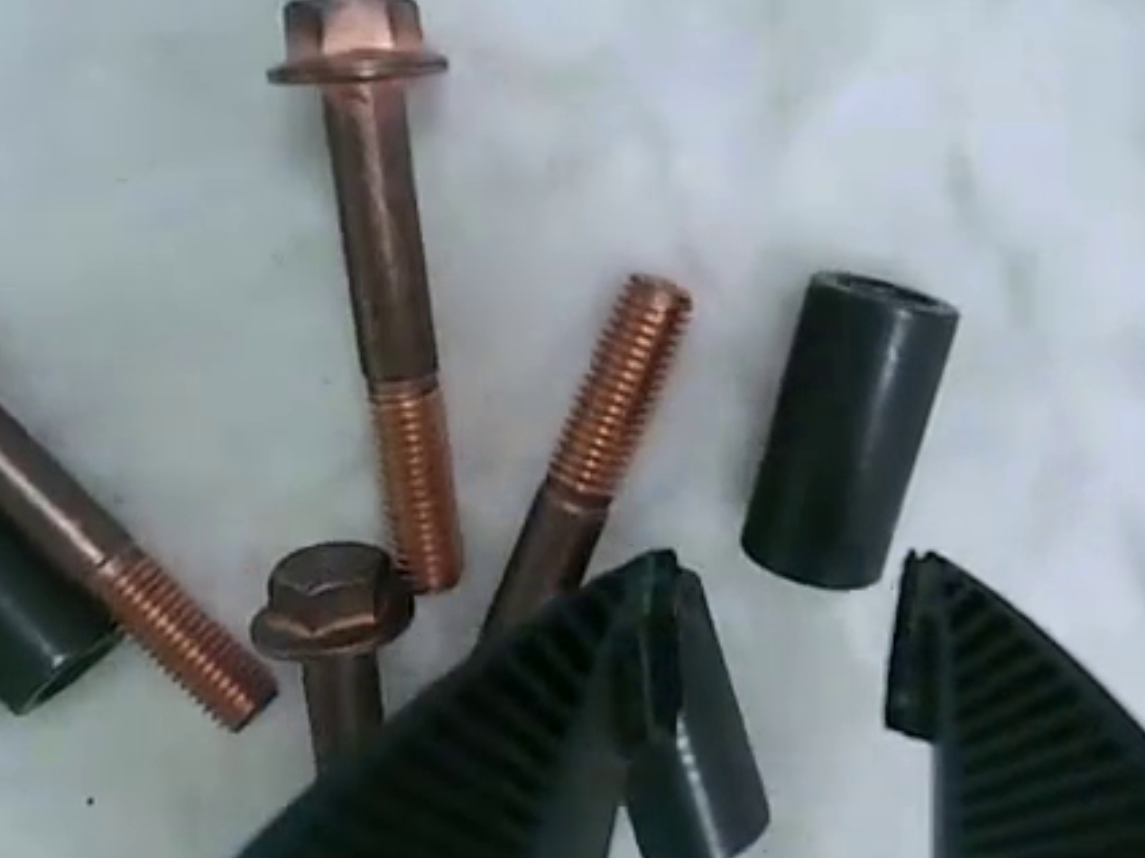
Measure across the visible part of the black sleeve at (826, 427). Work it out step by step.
Physical size ≈ 1.8 cm
Endpoints: (776, 413), (919, 454)
Size in pixels = sqrt((919 - 776)^2 + (454 - 413)^2) = 149 px
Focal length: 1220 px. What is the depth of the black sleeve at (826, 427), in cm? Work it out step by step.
Depth = focal length * physical size / size in pixels = 1220 * 1.8 / 149 = 14.7 cm
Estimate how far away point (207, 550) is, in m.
0.17
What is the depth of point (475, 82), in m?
0.15
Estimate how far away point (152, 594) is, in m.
0.17
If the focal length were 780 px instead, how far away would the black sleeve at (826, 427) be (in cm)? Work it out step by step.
Depth = focal length * physical size / size in pixels = 780 * 1.8 / 149 = 9.4 cm
